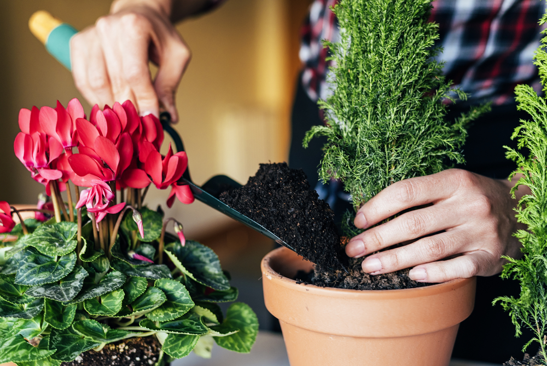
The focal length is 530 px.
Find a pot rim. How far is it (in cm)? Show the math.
Location: (354, 292)
Edge pixels: (262, 273), (472, 281)
Apparent size = √((472 − 262)² + (281 − 273)²) = 210 px
Physical size ≈ 16.5 cm
Distance from the camera = focal length × physical size / apparent size = 530 × 16.5 / 210 = 41.6 cm
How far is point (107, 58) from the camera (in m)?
0.598
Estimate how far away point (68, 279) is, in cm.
43.7
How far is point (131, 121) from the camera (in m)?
0.453
